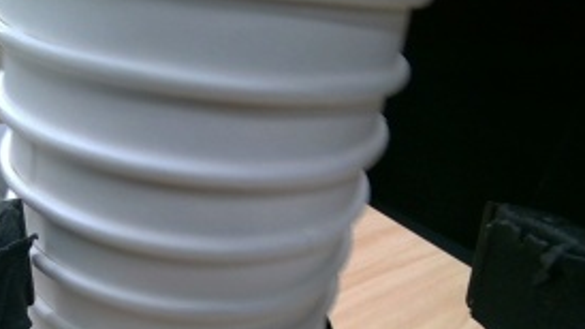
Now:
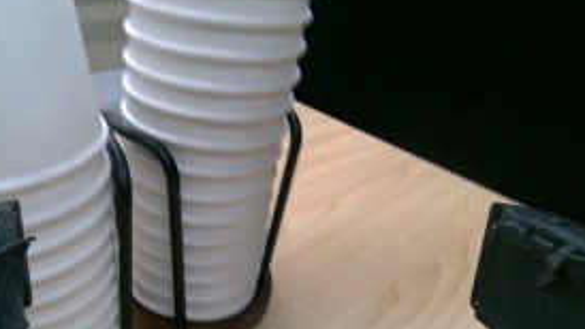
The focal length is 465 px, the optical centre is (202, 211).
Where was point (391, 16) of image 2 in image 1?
[441, 70]
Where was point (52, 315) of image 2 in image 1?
out of view
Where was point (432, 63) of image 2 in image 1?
[487, 124]
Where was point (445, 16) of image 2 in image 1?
[504, 74]
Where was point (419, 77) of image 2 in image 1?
[471, 139]
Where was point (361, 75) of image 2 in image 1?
[404, 131]
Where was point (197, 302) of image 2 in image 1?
out of view
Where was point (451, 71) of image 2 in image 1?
[510, 135]
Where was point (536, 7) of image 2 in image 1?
out of view
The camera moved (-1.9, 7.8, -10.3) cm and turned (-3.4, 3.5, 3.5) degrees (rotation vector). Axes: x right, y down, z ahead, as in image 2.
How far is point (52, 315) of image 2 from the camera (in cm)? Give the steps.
Match in image 1: out of view, so can't triangulate
Depth ≈ 19.3 cm
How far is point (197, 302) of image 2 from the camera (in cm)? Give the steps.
Match in image 1: out of view, so can't triangulate
Depth ≈ 26.9 cm
